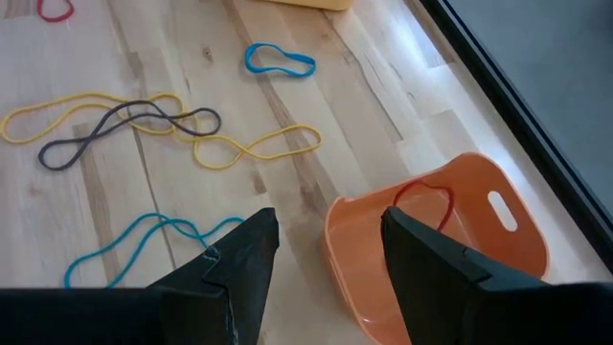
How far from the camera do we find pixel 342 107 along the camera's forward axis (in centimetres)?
31.0

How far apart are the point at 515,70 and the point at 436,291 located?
6.651 feet

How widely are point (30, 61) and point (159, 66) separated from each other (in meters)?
0.11

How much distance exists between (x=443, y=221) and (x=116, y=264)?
267 millimetres

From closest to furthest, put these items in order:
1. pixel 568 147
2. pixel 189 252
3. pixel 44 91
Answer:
1. pixel 189 252
2. pixel 44 91
3. pixel 568 147

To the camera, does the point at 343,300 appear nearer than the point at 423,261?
No

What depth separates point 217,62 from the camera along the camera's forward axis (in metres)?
0.31

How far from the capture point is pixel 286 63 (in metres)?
0.32

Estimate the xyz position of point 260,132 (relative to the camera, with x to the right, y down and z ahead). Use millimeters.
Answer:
(-41, -34, 285)

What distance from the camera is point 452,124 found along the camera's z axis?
32.7 cm

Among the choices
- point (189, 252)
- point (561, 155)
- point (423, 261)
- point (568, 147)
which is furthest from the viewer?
point (568, 147)

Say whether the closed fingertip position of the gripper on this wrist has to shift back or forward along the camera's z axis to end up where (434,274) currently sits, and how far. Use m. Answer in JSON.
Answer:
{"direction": "back", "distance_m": 0.036}

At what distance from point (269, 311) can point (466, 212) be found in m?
0.19

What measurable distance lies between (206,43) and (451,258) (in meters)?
0.31

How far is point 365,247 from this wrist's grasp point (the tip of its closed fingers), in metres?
0.16

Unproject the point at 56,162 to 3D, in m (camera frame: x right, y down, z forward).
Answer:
(-0.197, -0.006, 0.244)

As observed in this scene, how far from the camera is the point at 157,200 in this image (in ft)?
0.81

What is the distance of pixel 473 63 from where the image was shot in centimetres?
35.5

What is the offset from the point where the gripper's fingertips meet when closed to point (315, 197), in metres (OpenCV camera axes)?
(-0.002, 0.006, 0.161)

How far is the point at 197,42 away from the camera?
1.018ft

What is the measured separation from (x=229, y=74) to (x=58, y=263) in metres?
0.21

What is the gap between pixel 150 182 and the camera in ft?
0.82

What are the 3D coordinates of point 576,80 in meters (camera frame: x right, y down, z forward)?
(1.497, -0.494, 1.703)

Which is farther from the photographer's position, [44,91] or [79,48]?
[79,48]

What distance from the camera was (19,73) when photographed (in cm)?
26.6

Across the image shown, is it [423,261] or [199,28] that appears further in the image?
[199,28]

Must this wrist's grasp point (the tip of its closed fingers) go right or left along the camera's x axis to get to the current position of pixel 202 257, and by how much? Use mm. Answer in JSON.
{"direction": "left", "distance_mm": 33}
